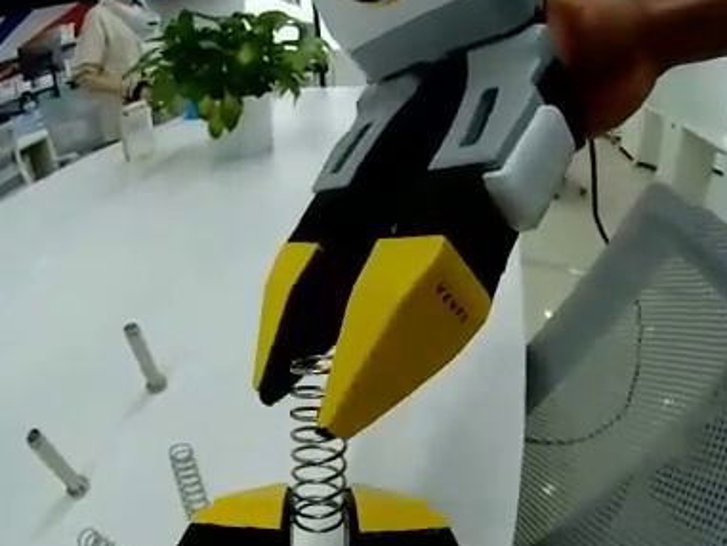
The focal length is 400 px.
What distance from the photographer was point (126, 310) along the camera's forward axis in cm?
34.8

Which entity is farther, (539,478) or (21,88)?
(21,88)

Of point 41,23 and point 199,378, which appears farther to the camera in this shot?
point 41,23

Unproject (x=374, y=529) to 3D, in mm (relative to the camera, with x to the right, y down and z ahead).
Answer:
(4, 58, 78)

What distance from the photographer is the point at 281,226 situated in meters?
0.494

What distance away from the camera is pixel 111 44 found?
1.139 meters

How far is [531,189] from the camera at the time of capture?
8.9cm

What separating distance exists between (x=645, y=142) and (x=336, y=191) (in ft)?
16.903

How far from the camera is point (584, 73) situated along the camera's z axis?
5.39 inches

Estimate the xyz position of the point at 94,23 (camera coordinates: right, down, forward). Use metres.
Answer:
(-0.984, -0.987, 1.067)

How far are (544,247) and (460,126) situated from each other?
2357 millimetres

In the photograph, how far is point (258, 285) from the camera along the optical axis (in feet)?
1.253

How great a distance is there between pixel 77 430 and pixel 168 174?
2.031ft

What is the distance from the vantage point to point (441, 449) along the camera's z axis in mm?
228

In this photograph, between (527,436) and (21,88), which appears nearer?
(527,436)

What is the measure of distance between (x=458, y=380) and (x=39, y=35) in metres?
6.310

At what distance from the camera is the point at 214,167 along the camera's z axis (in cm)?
74.1
